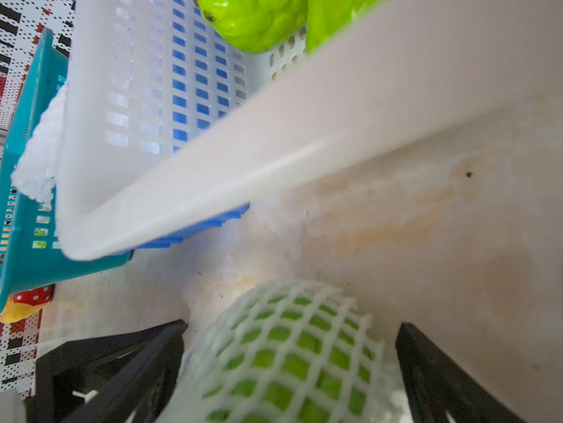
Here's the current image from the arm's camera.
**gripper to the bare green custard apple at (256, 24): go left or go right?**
Left

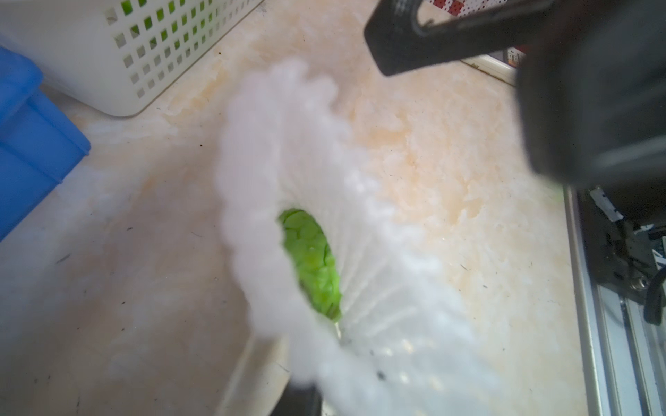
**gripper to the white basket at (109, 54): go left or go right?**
Left

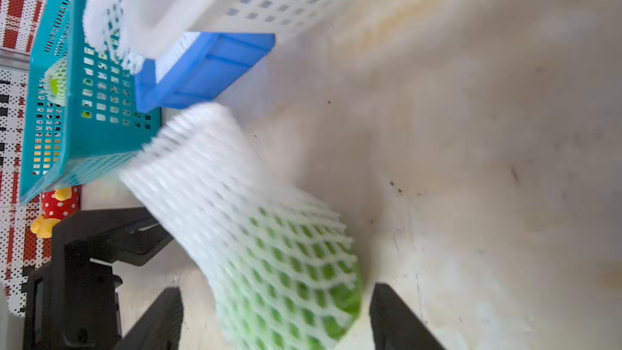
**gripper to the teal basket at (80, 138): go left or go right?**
Left

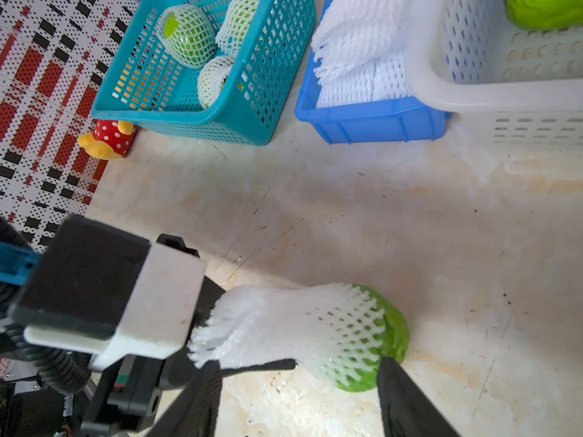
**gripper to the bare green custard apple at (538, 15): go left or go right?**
Right

